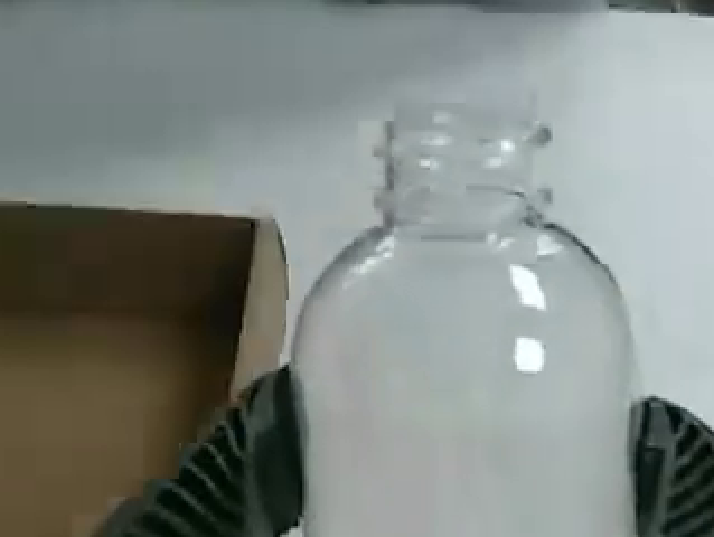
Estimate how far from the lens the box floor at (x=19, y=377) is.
about 34.6 cm

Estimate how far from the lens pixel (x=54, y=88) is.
about 42.7 cm

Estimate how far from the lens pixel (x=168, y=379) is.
about 34.5 cm

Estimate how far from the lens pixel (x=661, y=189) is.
about 40.3 cm

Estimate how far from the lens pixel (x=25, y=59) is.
about 43.7 cm

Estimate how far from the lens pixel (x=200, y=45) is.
about 44.5 cm

